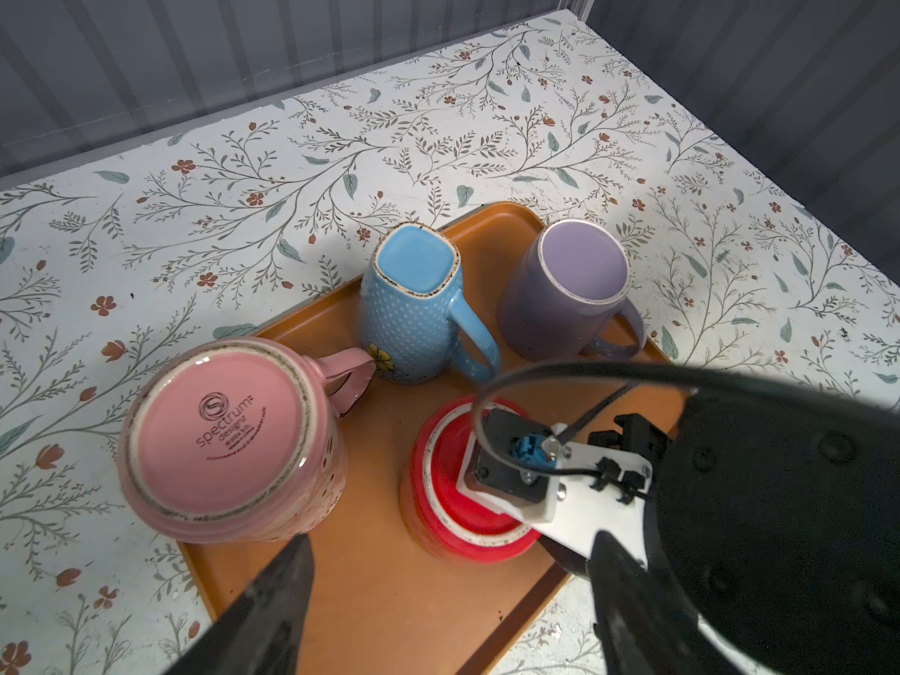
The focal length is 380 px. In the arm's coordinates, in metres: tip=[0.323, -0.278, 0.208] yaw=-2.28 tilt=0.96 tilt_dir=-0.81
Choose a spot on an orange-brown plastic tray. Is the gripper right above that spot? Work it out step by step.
Orange-brown plastic tray: pixel (378, 589)
Where the gripper would land: (410, 555)
Offset right in the picture: about -0.020 m
Offset up in the picture: about -0.018 m
Picture right, in the arm's axes = (cos(yaw), sin(yaw)) = (cos(-2.28), sin(-2.28)) = (-0.651, -0.759)
Picture up, in the arm's axes = (-sin(yaw), cos(yaw)) = (0.759, -0.651)
Move = offset right * picture right + offset up * picture up = -0.020 * (-0.651, -0.759) + (-0.018) * (0.759, -0.651) = (-0.001, 0.027) m
Target = tip + move = (0.323, -0.278) + (-0.001, 0.027) = (0.322, -0.251) m
Distance to move = sqrt((-0.001)^2 + 0.027^2) = 0.027 m
Lined up (within 0.02 m)? 0.027 >= 0.02, so no
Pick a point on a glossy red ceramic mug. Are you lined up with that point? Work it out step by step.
Glossy red ceramic mug: pixel (440, 467)
Where the gripper would land: (410, 555)
Offset right in the picture: about 0.012 m
Offset up in the picture: about 0.041 m
Picture right, in the arm's axes = (cos(yaw), sin(yaw)) = (cos(-2.28), sin(-2.28)) = (-0.651, -0.759)
Picture up, in the arm's axes = (-sin(yaw), cos(yaw)) = (0.759, -0.651)
Move = offset right * picture right + offset up * picture up = 0.012 * (-0.651, -0.759) + 0.041 * (0.759, -0.651) = (0.023, -0.036) m
Target = tip + move = (0.323, -0.278) + (0.023, -0.036) = (0.346, -0.314) m
Distance to move = sqrt(0.023^2 + (-0.036)^2) = 0.043 m
Lined up (within 0.02 m)? 0.043 >= 0.02, so no
